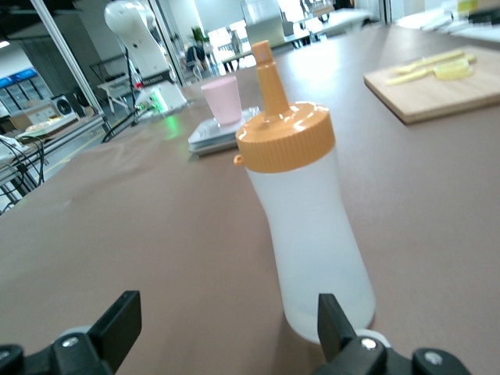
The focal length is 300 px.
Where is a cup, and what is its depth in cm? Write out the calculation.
Position in the image: (221, 91)
Endpoints: (209, 106), (239, 96)
Size in the image = sqrt((239 - 209)^2 + (106 - 96)^2) = 32 px
Real size: about 6.4 cm
Distance = focal length * real size / size in the image = 300 * 6.4 / 32 = 60.0 cm
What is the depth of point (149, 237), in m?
0.41
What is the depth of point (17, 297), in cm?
37.9
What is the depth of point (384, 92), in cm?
59.4
